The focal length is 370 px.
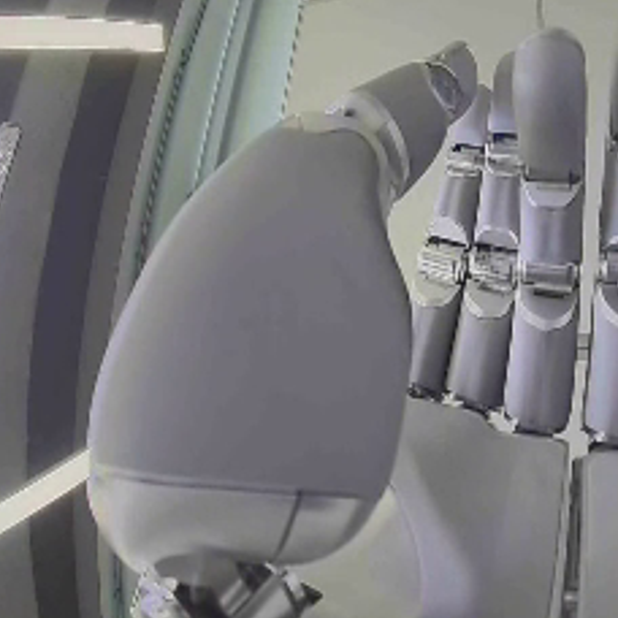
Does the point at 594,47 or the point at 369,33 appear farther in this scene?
the point at 369,33

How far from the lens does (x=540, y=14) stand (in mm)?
724

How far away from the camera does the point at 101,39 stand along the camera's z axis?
1099 millimetres

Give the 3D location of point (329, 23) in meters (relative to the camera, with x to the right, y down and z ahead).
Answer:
(0.050, -0.785, 1.108)

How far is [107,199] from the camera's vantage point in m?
1.781

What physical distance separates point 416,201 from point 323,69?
536mm

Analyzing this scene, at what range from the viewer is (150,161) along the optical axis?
168.9 centimetres

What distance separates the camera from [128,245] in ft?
5.615

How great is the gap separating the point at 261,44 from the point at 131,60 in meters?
0.735

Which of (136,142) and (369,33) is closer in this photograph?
(369,33)

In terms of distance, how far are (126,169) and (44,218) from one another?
0.476 meters

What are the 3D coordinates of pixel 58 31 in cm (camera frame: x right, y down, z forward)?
(-90.7, -67.8, 97.2)

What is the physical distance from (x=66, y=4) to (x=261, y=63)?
3.487 ft

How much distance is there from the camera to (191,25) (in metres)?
1.662

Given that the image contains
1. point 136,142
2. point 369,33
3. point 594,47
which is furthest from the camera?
point 136,142

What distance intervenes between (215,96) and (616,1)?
191.1 centimetres

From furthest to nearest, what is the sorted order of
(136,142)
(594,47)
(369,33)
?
(136,142)
(369,33)
(594,47)

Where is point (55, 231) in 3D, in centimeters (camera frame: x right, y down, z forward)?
(-130.4, -23.2, 167.3)

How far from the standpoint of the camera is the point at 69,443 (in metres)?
1.846

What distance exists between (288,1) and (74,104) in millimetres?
1205

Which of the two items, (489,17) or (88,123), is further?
(88,123)

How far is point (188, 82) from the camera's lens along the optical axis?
1.756 metres

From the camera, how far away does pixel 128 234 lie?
5.554 ft
